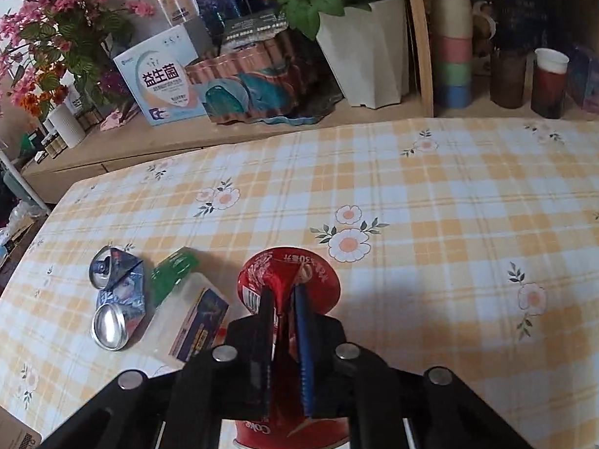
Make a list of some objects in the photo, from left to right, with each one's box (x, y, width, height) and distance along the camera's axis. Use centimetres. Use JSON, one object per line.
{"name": "white flower pot", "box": [48, 104, 37, 44], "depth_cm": 94.1}
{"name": "crushed blue can", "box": [89, 247, 57, 104], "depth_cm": 30.0}
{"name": "white blue box", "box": [114, 18, 99, 107], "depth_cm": 62.0}
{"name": "clear plastic bottle", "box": [139, 272, 90, 96], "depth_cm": 20.5}

